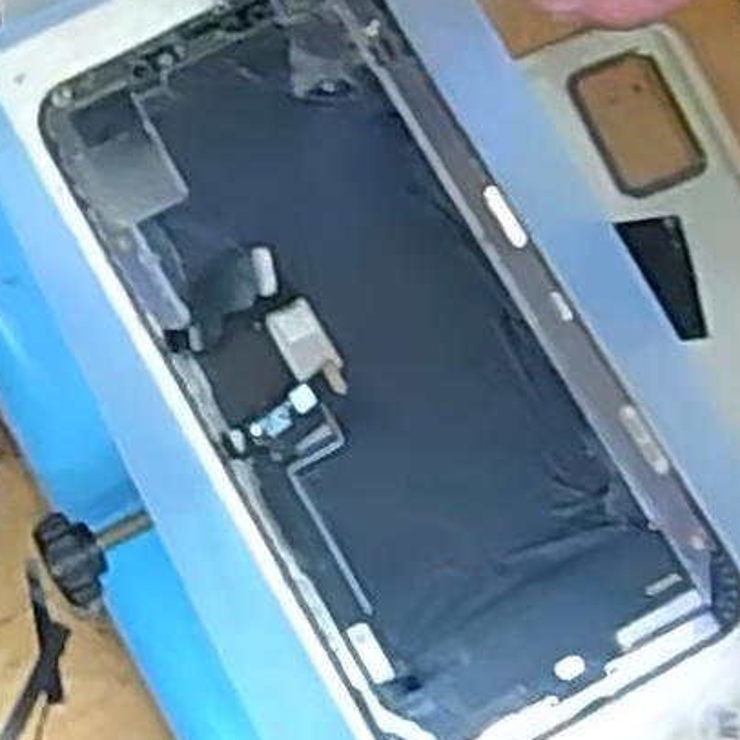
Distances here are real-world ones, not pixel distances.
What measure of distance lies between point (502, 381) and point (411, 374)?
0.018m

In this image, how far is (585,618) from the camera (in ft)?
0.828

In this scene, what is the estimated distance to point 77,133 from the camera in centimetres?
26.5

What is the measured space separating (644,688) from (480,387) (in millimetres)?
64

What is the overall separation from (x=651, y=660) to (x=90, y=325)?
0.124 meters

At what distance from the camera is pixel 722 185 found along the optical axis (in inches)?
17.04

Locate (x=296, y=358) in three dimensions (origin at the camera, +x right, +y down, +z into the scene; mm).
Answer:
(-14, -2, 257)

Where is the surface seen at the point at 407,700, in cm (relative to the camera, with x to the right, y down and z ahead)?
(0.7, 5.9, 24.0)

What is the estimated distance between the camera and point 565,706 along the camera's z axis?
0.810ft

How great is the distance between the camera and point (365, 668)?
0.241 meters

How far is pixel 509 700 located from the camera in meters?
0.245

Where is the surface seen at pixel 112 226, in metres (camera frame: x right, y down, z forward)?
(-0.050, -0.028, 0.262)

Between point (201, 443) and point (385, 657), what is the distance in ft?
0.174

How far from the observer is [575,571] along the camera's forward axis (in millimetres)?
255

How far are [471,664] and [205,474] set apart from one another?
2.40 inches

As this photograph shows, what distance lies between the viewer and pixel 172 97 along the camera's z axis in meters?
0.272

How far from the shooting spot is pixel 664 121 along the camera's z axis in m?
0.444

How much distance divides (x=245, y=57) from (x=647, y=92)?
0.204 metres
